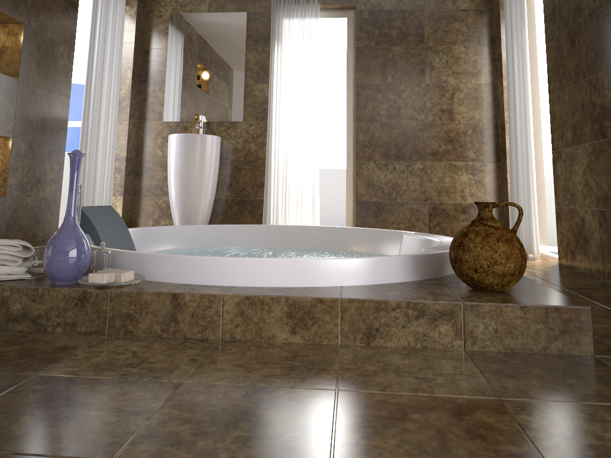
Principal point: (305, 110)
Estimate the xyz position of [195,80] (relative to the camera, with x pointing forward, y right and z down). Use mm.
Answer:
(4924, -1051, -283)

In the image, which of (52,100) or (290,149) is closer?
(52,100)

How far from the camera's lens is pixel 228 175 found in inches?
187

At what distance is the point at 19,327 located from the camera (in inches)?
59.1

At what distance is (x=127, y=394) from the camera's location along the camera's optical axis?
104 centimetres

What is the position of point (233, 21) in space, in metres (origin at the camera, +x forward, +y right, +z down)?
(4.98, -0.69, -0.86)

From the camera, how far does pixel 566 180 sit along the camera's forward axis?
3147mm

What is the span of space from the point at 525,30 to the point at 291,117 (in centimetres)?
210

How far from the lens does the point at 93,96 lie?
3.98 meters

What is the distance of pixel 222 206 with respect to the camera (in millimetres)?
4715

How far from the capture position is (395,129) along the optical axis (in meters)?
4.69

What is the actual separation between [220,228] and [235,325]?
1.79m

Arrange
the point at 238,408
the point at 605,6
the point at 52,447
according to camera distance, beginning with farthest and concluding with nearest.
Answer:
the point at 605,6, the point at 238,408, the point at 52,447

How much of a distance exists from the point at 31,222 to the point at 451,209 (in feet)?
10.8

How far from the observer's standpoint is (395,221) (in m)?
4.56

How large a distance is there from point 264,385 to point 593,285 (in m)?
2.00

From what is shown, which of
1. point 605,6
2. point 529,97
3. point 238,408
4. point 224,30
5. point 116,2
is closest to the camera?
point 238,408

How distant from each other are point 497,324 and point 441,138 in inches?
132

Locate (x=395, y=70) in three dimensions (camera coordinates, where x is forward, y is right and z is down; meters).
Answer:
(4.78, 0.84, -0.37)

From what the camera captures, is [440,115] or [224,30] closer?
[440,115]

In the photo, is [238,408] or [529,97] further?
[529,97]

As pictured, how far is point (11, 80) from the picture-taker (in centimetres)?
309

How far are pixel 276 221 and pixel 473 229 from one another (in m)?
3.16
